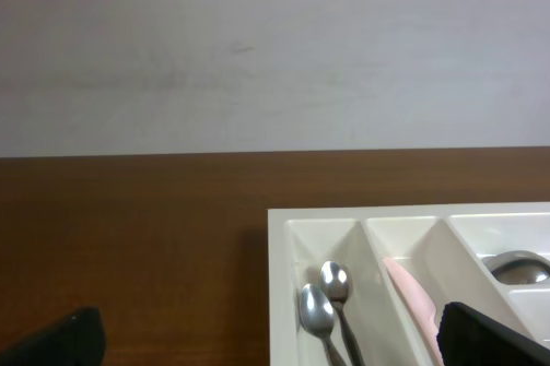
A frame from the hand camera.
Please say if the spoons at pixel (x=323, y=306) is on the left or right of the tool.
right
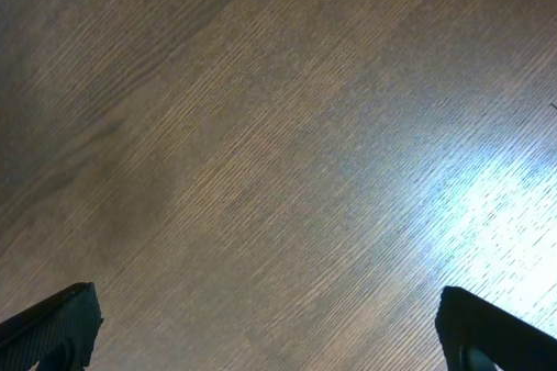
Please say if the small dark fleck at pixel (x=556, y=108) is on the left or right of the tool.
right
